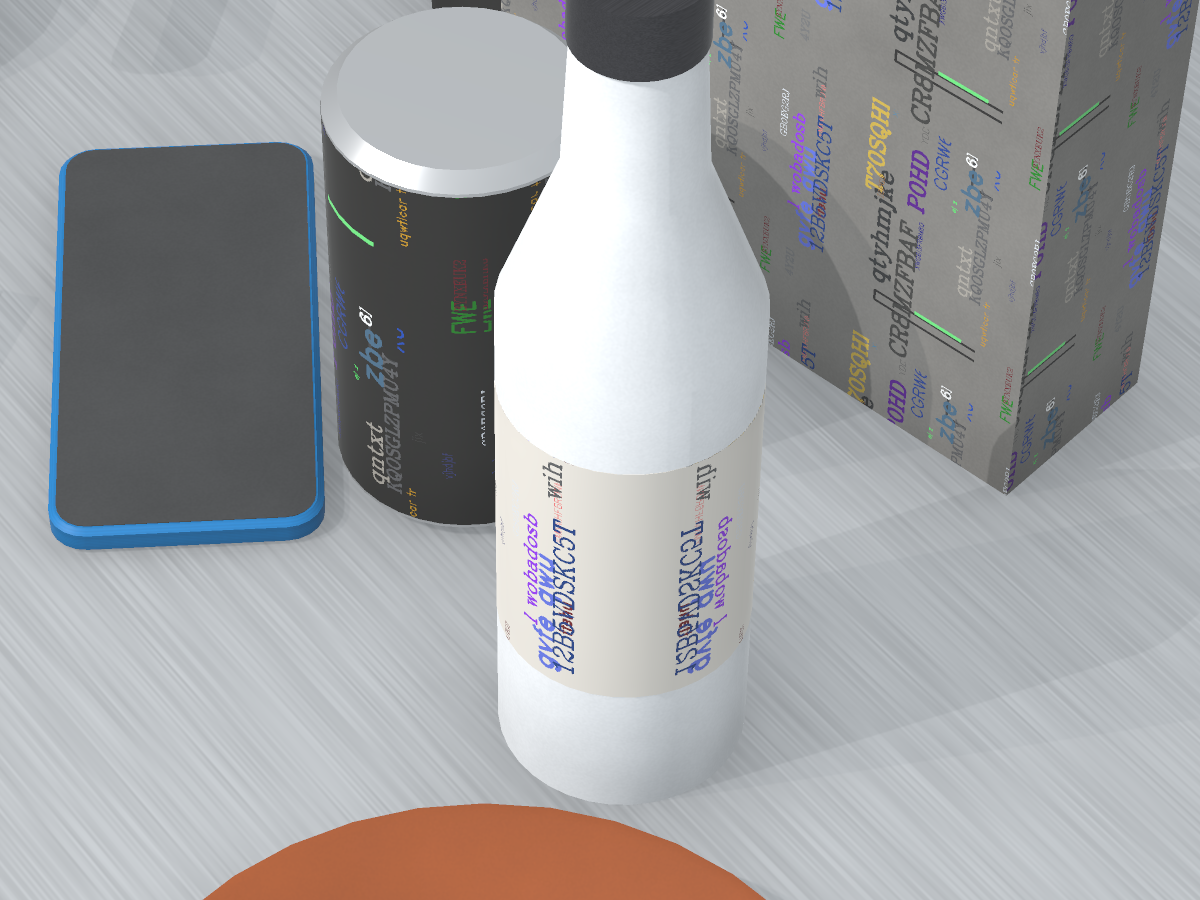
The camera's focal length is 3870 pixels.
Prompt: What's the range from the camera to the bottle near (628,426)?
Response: approx. 32.5 inches

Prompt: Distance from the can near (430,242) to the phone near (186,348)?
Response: approx. 5.1 inches

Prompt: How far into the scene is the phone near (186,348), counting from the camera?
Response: approx. 39.8 inches

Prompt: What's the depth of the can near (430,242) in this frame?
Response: approx. 35.5 inches

